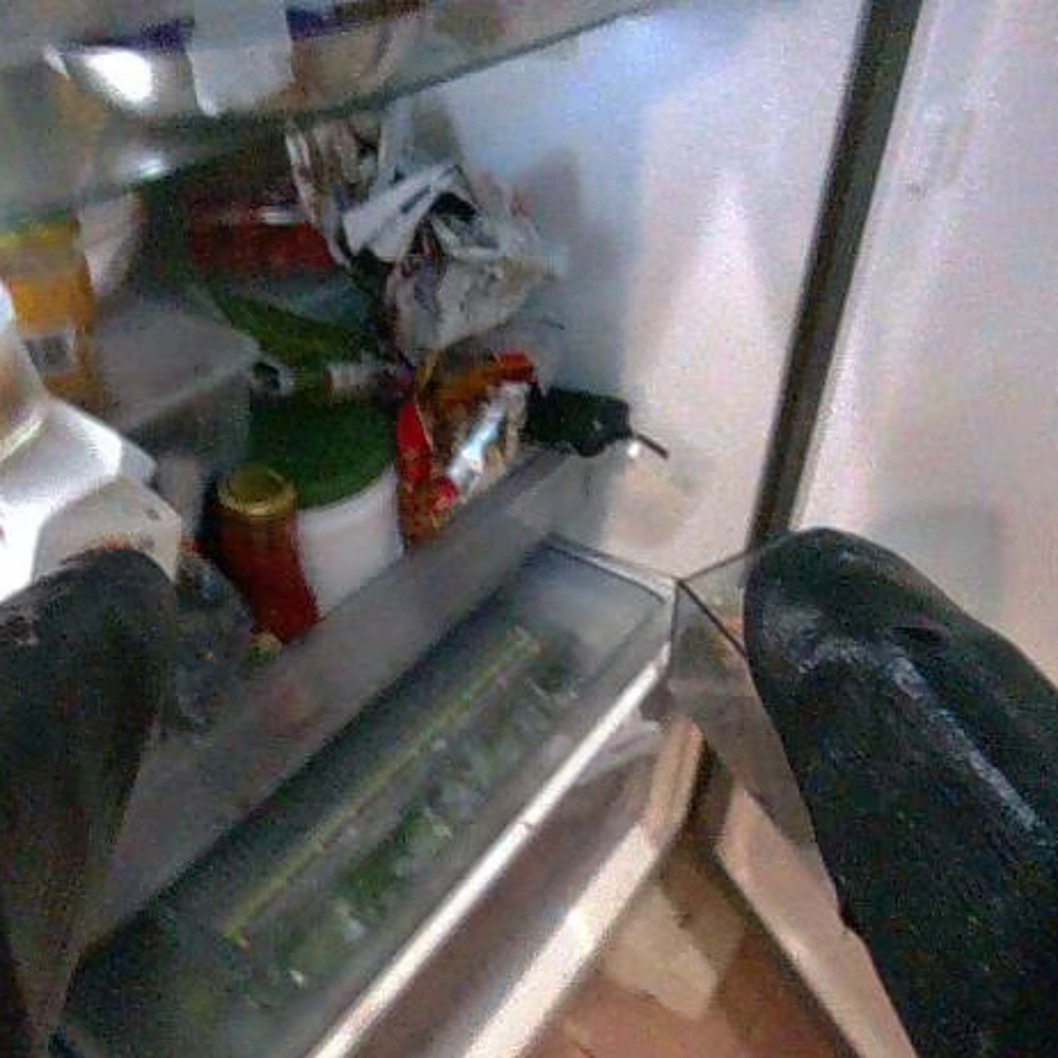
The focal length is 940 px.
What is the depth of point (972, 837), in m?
0.063
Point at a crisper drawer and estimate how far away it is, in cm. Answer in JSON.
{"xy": [397, 804], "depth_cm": 56.0}
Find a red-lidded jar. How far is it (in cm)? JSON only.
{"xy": [262, 539], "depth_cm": 47.2}
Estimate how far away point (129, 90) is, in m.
0.331
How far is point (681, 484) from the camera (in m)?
0.613
